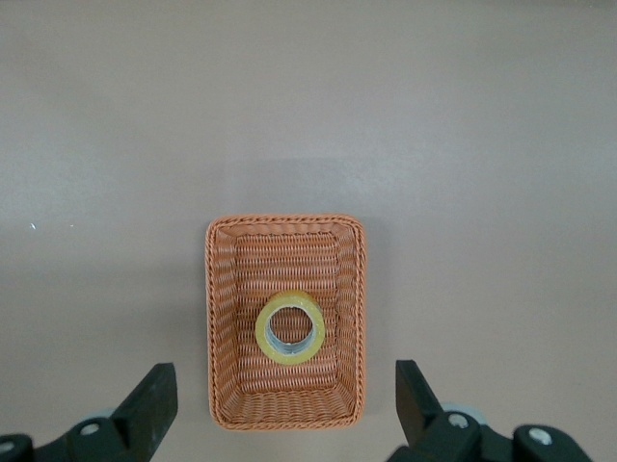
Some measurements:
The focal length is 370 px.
Length of the straight line joining the basket @ 286,420 and the tape @ 290,328?
143 mm or so.
Can you tell how far the basket @ 286,420 is from the camera?
593 mm, roughly.
Q: distance between the surface at 206,199 and the surface at 88,219?
Estimated: 200 mm.
